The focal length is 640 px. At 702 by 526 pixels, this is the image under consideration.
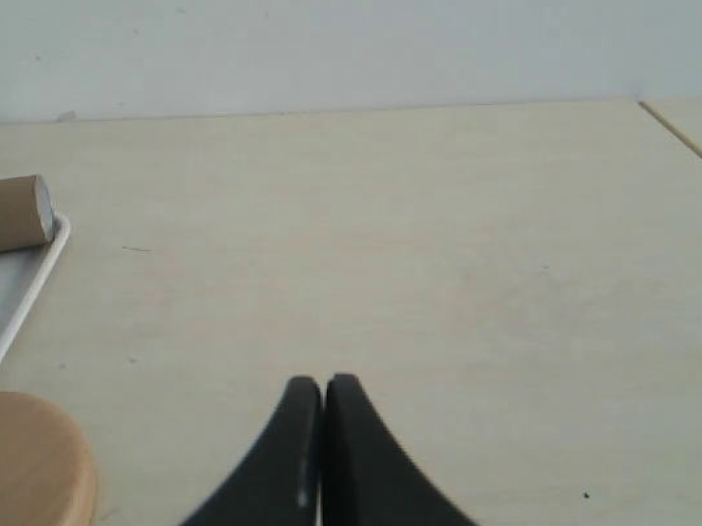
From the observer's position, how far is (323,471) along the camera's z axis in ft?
0.320

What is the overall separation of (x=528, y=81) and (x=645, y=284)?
304mm

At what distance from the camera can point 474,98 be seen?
662mm

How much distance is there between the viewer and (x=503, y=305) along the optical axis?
40.5 cm

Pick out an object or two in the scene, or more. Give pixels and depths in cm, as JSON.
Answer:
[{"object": "tabletop", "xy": [697, 147], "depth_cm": 58.8}]

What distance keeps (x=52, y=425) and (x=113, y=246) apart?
181 millimetres

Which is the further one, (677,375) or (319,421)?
(677,375)

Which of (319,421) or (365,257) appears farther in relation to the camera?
(365,257)

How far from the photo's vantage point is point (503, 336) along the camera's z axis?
1.252 ft

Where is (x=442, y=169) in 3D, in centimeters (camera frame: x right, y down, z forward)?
(7.9, -8.0, 55.5)

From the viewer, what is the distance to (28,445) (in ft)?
0.972

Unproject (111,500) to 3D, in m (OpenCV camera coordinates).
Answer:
(-0.109, 0.108, 0.293)

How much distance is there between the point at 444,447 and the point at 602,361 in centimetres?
11.2

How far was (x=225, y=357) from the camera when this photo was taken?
1.207 ft

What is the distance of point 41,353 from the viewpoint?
0.371 meters

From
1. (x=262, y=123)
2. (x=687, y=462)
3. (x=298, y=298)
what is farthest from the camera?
(x=262, y=123)

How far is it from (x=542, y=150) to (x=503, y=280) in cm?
20.8

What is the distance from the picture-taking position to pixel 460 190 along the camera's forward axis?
1.724ft
